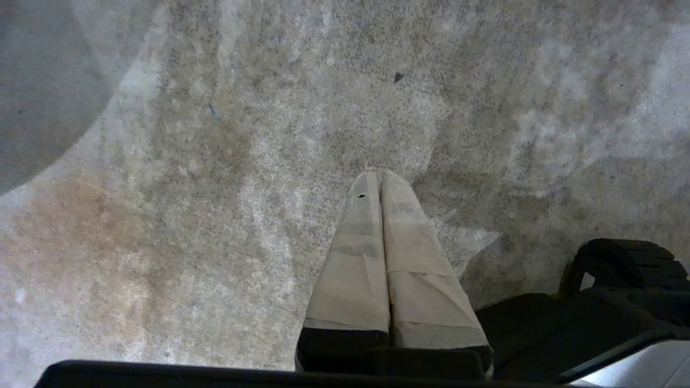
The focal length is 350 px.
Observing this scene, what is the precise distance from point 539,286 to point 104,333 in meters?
0.705

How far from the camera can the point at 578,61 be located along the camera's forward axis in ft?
1.423

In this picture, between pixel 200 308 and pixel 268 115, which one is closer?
pixel 268 115

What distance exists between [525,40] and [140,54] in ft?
1.631

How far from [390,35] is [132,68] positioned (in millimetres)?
345

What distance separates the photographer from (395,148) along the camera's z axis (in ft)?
1.556

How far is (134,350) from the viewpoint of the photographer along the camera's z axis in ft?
1.932

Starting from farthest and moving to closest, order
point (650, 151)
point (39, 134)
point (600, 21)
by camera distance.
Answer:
point (39, 134) → point (650, 151) → point (600, 21)

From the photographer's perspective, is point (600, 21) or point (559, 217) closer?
point (600, 21)

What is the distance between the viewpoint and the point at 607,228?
0.489 meters

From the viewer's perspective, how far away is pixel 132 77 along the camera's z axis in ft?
1.532

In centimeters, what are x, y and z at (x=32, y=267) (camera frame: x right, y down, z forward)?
(-50.1, 10.6, 55.6)

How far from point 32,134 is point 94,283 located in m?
0.240

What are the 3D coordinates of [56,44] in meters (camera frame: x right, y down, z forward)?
(-0.384, -0.208, 0.462)

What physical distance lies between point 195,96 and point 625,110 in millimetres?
565

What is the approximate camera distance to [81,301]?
569mm

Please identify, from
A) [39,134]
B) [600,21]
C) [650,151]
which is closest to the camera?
[600,21]

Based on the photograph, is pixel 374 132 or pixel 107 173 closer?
pixel 374 132

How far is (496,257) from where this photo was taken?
51.0cm

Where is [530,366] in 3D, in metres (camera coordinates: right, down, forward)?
(0.165, 0.146, 0.305)

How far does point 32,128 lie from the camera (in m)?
0.494

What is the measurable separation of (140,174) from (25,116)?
177 mm

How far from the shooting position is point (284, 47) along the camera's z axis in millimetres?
447
